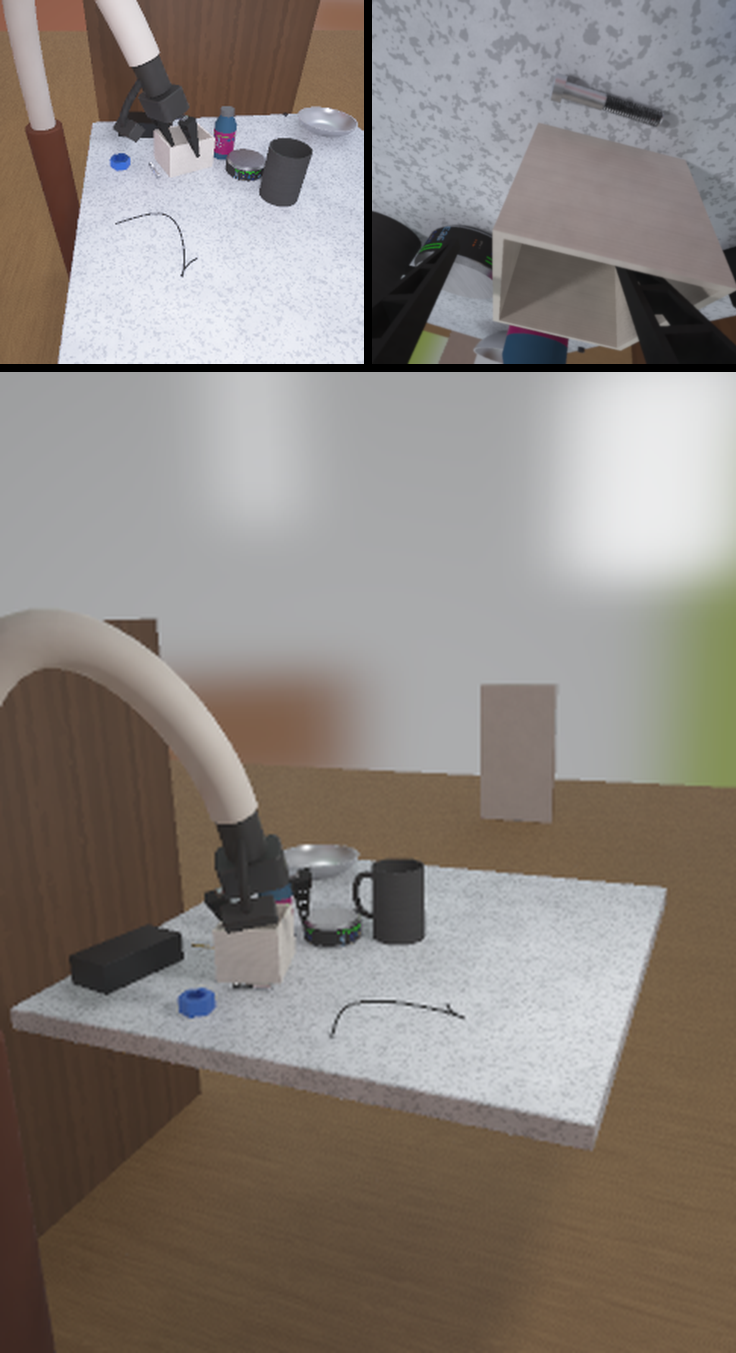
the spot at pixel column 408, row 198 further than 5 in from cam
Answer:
Yes
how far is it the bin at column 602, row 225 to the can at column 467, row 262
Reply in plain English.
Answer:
~5.7 in
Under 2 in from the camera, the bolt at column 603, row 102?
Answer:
No
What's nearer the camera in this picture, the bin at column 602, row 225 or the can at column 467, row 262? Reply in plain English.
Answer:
Should be the bin.
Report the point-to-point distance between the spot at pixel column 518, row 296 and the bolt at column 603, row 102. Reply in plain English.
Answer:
approx 5.3 in
